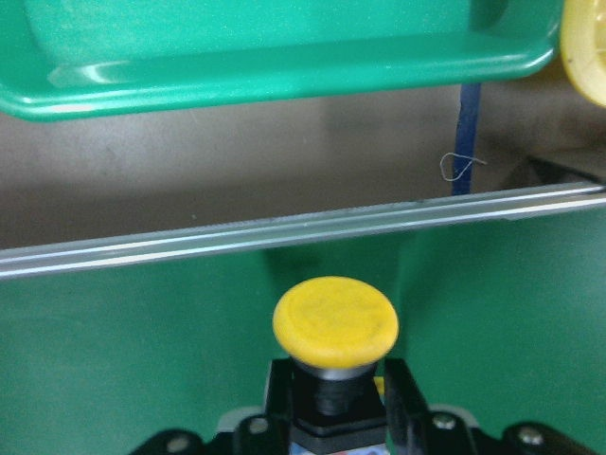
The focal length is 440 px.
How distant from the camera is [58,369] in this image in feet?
0.551

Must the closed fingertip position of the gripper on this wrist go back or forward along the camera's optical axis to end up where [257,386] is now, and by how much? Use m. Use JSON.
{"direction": "forward", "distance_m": 0.020}

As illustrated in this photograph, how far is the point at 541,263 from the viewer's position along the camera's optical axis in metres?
0.173

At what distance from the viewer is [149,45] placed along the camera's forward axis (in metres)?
0.190

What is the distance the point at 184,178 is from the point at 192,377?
0.094 metres

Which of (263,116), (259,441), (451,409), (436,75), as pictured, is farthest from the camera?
(263,116)

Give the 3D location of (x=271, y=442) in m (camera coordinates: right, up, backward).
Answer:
(-0.008, -0.052, -0.106)

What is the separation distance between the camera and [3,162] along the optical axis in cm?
20.4

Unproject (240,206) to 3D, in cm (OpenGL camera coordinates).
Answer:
(-3.3, 1.1, -22.4)

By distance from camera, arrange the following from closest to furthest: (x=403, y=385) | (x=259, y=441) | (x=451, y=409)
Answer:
(x=259, y=441)
(x=403, y=385)
(x=451, y=409)

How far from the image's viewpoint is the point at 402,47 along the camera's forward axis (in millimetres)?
192

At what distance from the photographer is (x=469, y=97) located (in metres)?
0.216

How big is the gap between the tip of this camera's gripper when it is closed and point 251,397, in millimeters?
42

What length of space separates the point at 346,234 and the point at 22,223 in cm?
16.3

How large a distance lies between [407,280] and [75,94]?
15.0cm

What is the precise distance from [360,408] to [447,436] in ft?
0.131

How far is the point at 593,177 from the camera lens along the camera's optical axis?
185 mm

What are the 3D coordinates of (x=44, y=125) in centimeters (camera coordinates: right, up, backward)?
(-11.9, 4.7, -20.0)

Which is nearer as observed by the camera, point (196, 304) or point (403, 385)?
point (403, 385)

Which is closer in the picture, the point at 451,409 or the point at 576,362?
the point at 451,409

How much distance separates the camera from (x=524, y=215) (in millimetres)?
164

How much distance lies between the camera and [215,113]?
0.676 ft

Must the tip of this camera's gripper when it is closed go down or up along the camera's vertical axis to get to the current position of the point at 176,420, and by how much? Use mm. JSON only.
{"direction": "down", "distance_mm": 22}

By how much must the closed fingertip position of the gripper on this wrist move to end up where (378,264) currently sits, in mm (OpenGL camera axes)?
(16, 44, -6)

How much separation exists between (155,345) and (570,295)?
6.57 inches

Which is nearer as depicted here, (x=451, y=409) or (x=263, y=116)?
(x=451, y=409)

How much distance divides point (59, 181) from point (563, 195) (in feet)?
0.730
